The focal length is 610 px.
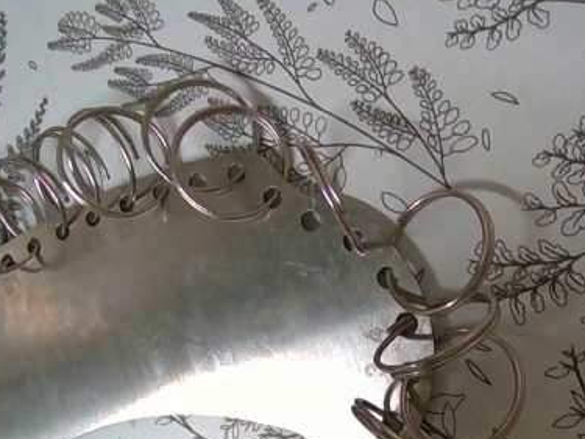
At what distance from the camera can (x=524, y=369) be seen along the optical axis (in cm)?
10.0

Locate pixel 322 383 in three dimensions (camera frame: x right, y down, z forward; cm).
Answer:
(0.6, 3.2, 11.7)

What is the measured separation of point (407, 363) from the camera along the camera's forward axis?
110 mm

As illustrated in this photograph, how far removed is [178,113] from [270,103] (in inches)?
0.90

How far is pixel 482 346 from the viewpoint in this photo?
0.341 feet

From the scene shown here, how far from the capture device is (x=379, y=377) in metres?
0.112

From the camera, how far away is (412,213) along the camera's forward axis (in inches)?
4.40

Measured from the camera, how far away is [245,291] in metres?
0.125

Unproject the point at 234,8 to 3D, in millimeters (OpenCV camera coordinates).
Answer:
(-12, -45, 135)

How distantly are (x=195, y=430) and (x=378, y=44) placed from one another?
8.8cm

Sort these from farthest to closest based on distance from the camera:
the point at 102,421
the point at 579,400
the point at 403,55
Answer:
the point at 102,421
the point at 403,55
the point at 579,400

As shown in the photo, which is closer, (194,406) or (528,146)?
(528,146)

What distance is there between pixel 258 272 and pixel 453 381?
0.145ft

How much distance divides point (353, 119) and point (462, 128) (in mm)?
22

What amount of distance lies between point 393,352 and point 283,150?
0.046 meters

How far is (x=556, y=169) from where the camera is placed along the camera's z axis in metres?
0.101

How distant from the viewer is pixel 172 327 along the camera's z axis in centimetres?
13.4

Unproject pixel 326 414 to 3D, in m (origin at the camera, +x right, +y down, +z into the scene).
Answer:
(0.007, 0.038, 0.116)

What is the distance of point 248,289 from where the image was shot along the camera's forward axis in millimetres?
125

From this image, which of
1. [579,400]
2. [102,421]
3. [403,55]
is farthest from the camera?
[102,421]

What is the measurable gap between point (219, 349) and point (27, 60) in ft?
0.295

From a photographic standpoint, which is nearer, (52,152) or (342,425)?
(342,425)
